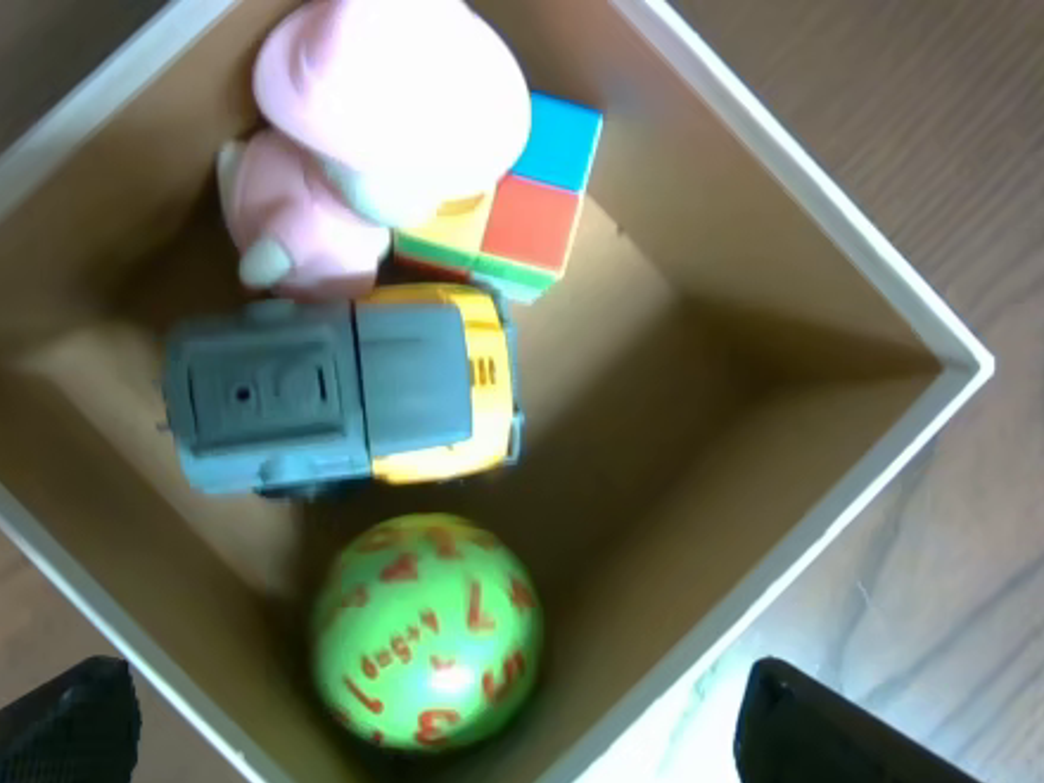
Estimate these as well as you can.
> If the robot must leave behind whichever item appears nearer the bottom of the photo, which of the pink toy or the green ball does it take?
the pink toy
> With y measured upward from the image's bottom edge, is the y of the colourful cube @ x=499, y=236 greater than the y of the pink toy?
no
